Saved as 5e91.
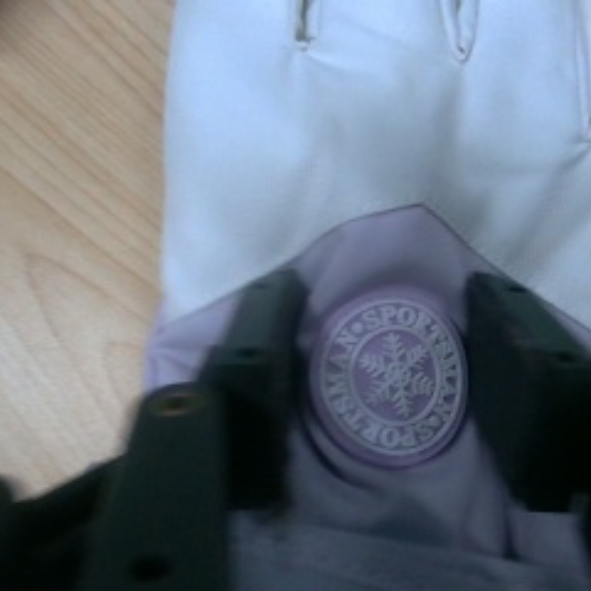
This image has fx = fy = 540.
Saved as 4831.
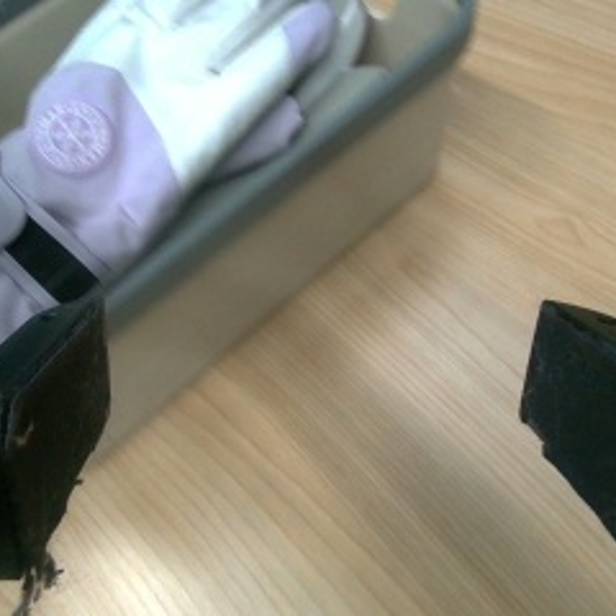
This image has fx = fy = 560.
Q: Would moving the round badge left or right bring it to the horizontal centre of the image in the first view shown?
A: Left
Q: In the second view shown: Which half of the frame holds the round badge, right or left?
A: Left
